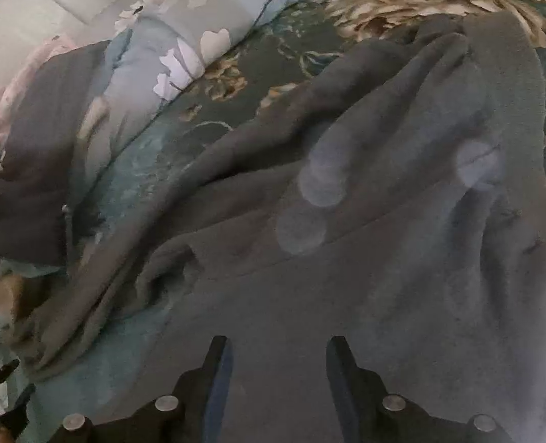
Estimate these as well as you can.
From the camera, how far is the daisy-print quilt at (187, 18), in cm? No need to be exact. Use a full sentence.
Along the camera's viewing axis, the daisy-print quilt at (187, 18) is 34 cm out.
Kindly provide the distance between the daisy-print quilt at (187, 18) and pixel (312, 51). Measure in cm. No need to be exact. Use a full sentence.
In the real scene, the daisy-print quilt at (187, 18) and pixel (312, 51) are separated by 19 cm, point to point.
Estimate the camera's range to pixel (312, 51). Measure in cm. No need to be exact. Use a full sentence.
The estimated depth of pixel (312, 51) from the camera is 28 cm.
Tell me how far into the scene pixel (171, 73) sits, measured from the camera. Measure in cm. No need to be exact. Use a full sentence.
Measured from the camera, pixel (171, 73) is 35 cm away.
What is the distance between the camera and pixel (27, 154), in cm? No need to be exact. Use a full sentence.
Pixel (27, 154) has a depth from the camera of 33 cm.
